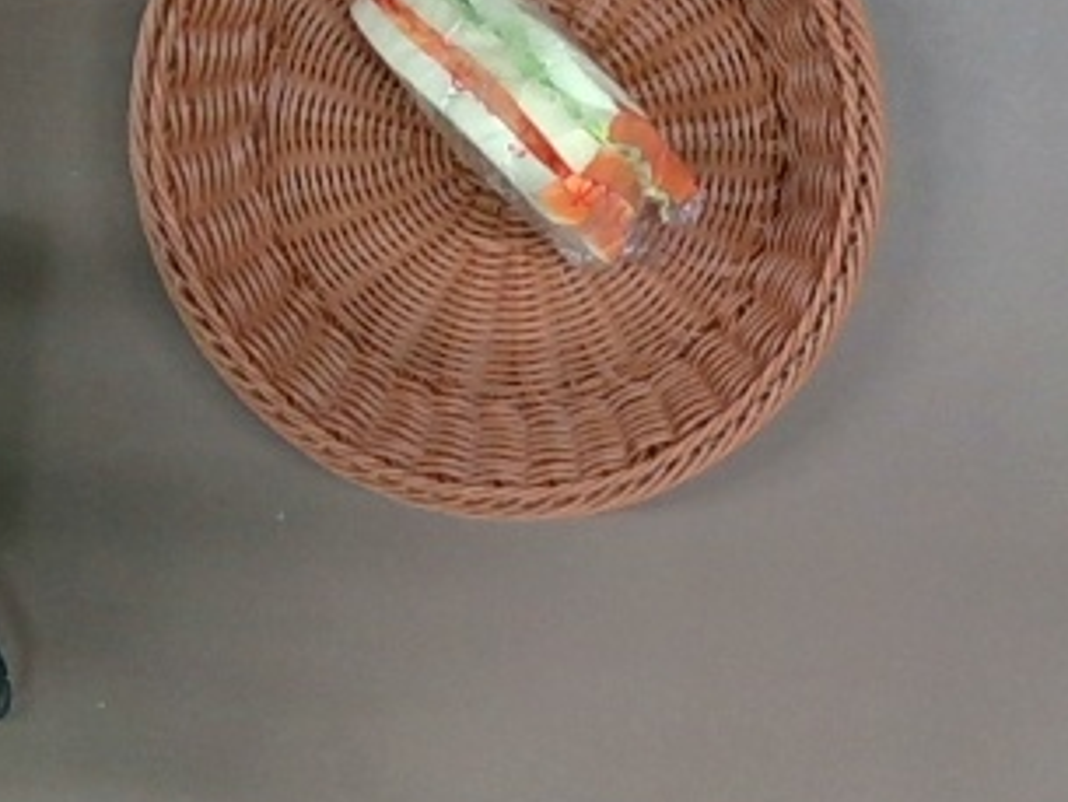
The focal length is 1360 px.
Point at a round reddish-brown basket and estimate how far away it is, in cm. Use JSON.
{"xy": [285, 281], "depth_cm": 57.4}
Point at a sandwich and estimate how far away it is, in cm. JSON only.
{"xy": [516, 99], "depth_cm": 46.4}
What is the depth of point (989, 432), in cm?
61.3
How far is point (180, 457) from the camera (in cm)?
62.0
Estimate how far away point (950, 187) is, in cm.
58.0
